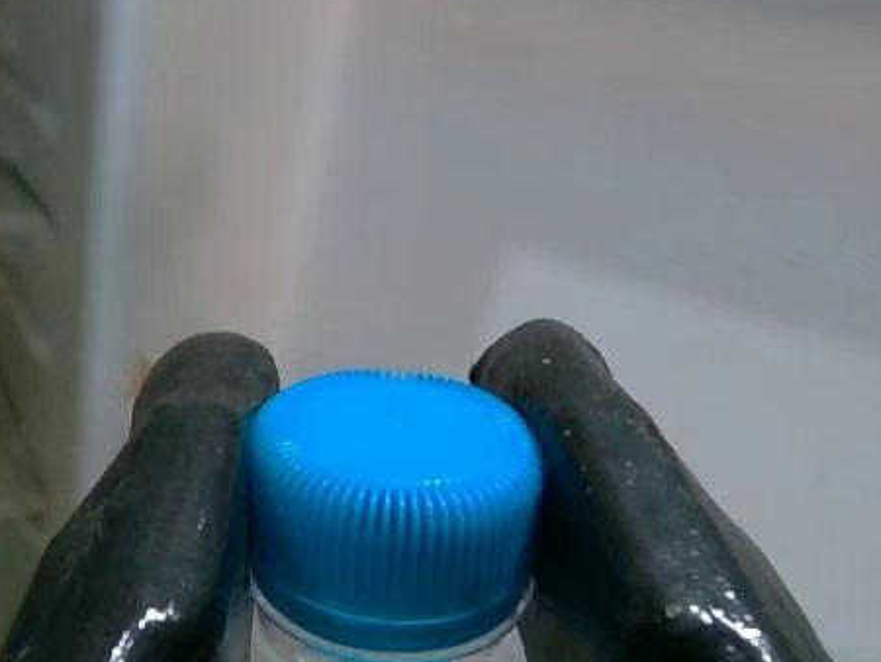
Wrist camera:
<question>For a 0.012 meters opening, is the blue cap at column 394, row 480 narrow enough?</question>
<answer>No.</answer>
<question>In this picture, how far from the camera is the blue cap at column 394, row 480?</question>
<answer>~66 millimeters.</answer>
